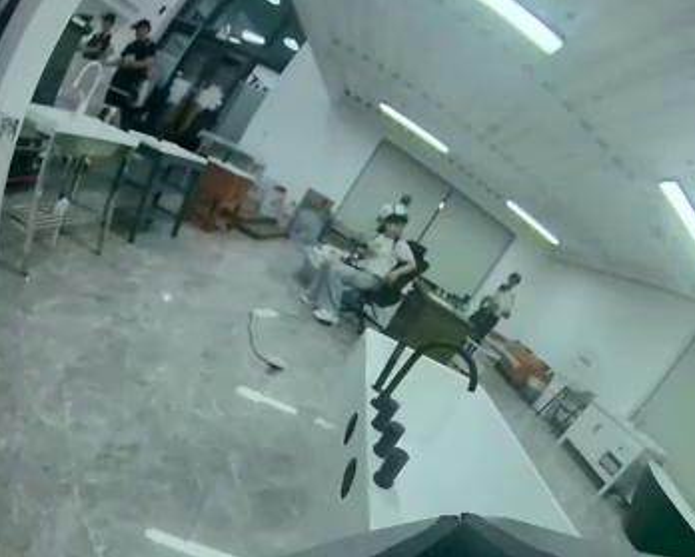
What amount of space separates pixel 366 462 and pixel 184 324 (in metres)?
1.616

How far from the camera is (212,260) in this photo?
3065 mm

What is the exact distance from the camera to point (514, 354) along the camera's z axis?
4451mm

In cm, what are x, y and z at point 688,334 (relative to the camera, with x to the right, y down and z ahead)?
(418.7, 38.7, 222.2)

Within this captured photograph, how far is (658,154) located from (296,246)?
16.959 ft

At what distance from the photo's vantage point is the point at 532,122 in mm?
2869

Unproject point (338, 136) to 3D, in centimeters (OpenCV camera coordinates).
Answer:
(-26.8, -278.1, 617.3)

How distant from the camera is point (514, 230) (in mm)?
5687

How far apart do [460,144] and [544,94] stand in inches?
94.78

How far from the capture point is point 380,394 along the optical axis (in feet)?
2.704

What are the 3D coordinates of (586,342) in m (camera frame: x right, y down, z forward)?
(3.748, 0.839, 3.748)

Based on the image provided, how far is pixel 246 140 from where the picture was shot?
644.5cm

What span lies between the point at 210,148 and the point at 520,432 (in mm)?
6535

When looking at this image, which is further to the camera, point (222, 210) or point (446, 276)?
point (446, 276)

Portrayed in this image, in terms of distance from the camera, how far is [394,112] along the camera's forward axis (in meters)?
4.619

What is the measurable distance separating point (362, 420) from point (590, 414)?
3555 mm

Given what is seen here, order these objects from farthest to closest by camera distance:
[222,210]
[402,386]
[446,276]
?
[446,276], [222,210], [402,386]

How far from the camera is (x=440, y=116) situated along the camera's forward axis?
436.2 centimetres

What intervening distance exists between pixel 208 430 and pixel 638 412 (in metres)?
4.422

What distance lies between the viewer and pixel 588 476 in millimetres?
2128

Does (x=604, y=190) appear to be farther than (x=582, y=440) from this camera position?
Yes

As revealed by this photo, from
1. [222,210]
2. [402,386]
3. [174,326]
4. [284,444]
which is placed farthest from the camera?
[222,210]
